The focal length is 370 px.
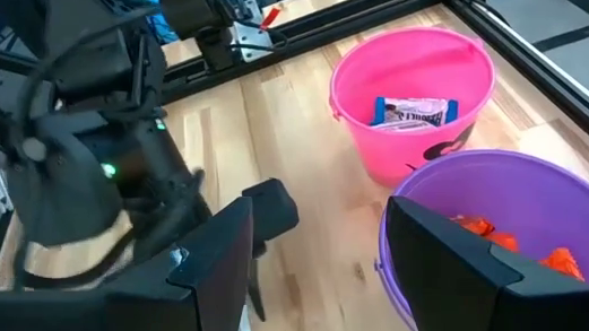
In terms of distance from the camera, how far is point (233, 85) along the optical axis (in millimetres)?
589

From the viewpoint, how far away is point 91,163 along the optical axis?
0.685 feet

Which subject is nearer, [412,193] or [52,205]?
[52,205]

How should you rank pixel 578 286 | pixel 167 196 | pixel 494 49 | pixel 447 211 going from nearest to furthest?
pixel 578 286 → pixel 167 196 → pixel 447 211 → pixel 494 49

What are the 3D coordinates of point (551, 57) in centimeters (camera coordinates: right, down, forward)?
(109.5, -46.3, 154.4)

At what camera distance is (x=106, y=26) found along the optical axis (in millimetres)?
256

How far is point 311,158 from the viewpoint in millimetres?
458

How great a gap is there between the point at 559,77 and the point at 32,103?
0.506 m

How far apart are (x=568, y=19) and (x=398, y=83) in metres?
1.774

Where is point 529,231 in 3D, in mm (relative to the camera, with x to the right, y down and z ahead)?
(188, 52, 294)

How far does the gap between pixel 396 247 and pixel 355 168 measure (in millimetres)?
336

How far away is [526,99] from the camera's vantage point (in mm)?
428

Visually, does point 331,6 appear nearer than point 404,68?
No

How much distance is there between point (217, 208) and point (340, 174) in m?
0.154

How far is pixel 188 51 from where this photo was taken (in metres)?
0.681

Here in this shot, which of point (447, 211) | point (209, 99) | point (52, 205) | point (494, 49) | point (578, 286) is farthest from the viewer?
point (209, 99)

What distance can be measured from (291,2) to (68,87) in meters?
0.520

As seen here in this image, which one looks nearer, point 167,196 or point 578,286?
point 578,286

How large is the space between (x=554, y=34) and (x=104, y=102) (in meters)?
1.961

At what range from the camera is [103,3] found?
0.257m

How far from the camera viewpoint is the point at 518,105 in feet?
1.397

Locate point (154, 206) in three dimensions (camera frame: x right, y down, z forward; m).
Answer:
(-0.104, 0.030, 0.273)

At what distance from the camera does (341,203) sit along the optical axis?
409mm
